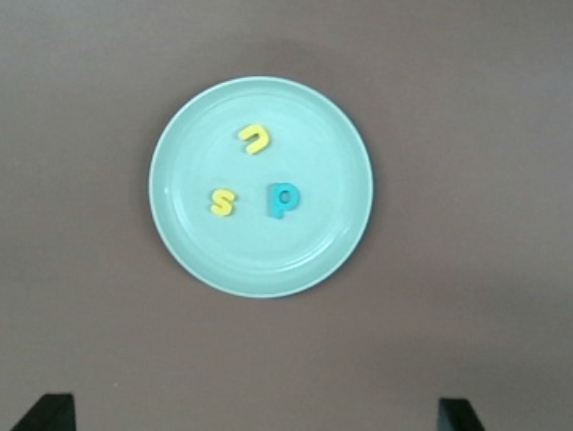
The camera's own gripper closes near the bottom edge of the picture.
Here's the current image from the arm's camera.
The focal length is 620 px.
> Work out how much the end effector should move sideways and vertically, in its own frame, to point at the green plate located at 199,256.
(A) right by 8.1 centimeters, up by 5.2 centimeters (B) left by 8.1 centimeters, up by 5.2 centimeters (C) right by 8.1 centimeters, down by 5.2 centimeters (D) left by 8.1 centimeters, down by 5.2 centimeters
D
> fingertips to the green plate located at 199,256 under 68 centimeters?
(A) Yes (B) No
A
